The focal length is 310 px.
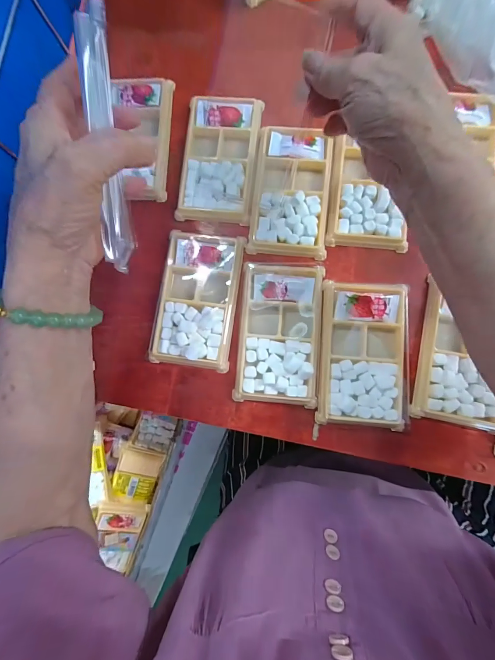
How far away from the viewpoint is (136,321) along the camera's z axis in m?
0.321

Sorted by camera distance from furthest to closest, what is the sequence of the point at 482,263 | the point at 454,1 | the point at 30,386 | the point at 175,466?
the point at 175,466 > the point at 454,1 > the point at 30,386 > the point at 482,263

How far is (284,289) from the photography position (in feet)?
0.987

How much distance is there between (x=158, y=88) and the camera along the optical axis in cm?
33.5

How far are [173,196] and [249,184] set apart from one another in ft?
0.276

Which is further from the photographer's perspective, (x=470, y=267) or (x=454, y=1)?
(x=454, y=1)

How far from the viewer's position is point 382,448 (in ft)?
0.958

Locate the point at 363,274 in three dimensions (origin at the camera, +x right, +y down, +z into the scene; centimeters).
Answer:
(11.6, -5.5, 30.9)

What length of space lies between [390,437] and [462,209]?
0.677 ft

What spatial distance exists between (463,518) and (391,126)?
48.4 cm

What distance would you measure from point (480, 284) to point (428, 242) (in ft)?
0.133

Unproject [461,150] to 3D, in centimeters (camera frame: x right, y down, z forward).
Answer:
(11.8, -9.9, 16.9)

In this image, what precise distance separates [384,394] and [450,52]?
340 millimetres

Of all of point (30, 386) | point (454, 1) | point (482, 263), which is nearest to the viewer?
point (482, 263)

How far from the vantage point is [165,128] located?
13.00 inches

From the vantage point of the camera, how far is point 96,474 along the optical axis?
474mm

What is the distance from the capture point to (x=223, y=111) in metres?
0.324

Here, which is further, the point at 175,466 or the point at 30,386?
the point at 175,466

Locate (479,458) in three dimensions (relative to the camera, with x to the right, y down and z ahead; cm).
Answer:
(21.5, 11.9, 28.6)

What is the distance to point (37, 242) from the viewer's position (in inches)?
6.85

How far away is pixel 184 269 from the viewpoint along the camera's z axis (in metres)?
0.313

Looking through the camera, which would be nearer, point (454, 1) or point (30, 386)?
point (30, 386)

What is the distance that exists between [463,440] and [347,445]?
0.353 feet
